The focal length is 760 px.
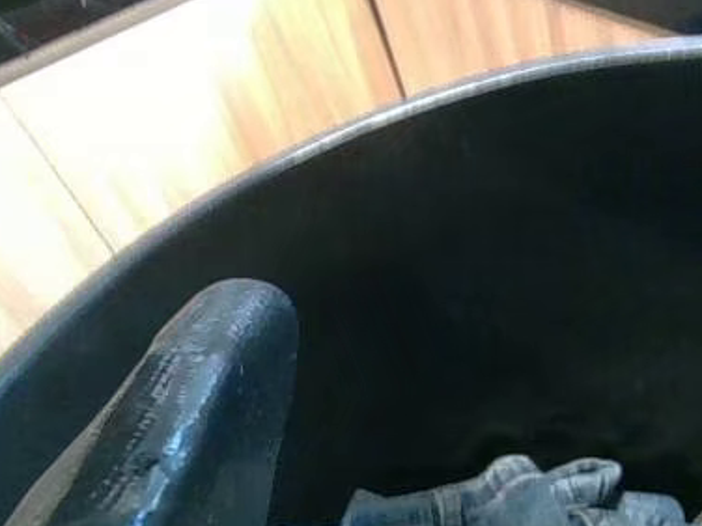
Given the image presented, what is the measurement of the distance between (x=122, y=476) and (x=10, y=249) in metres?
1.162

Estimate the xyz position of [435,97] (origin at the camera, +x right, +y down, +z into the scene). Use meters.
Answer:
(0.028, -0.054, 0.245)

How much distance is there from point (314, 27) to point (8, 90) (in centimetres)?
44.0

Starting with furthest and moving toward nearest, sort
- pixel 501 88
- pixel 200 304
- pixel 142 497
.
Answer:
1. pixel 501 88
2. pixel 200 304
3. pixel 142 497

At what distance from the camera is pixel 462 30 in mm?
963

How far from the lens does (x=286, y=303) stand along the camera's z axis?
10.4cm

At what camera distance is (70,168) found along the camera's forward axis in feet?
3.704

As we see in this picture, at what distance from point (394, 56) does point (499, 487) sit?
104.4 cm

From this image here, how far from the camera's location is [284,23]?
3.857 ft

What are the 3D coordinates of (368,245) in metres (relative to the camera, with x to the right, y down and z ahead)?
(0.007, -0.006, 0.278)

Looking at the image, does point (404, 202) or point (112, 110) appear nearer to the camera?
point (404, 202)

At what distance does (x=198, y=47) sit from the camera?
1.137 m

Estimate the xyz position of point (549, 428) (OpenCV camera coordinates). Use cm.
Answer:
(8.9, 7.5, 33.5)

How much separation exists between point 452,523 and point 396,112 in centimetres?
18.9

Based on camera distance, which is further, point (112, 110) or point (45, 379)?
point (112, 110)

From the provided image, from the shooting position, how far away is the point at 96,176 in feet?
3.775

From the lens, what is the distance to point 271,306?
3.79 inches

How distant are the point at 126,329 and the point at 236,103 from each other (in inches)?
39.11

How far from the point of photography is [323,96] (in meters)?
1.262

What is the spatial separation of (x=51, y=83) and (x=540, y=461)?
929mm

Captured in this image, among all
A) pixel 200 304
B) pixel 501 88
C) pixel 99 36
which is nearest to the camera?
pixel 200 304

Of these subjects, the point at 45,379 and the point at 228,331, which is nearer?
the point at 228,331

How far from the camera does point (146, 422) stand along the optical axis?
0.070m
